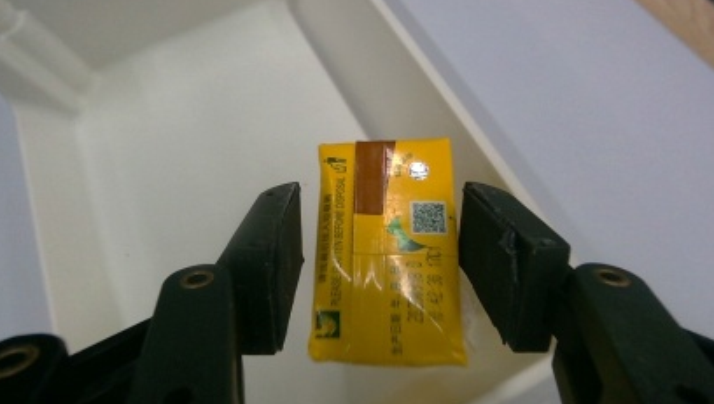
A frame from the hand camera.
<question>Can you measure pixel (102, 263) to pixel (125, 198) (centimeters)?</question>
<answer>Approximately 4.1cm</answer>
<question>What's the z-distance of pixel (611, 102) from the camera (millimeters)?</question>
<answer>Approximately 234mm</answer>
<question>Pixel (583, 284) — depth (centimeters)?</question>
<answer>Approximately 6.8cm</answer>
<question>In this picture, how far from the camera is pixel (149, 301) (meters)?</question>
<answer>Approximately 0.208m</answer>
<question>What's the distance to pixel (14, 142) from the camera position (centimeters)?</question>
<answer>Approximately 25.9cm</answer>
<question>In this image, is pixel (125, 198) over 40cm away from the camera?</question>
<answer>No</answer>
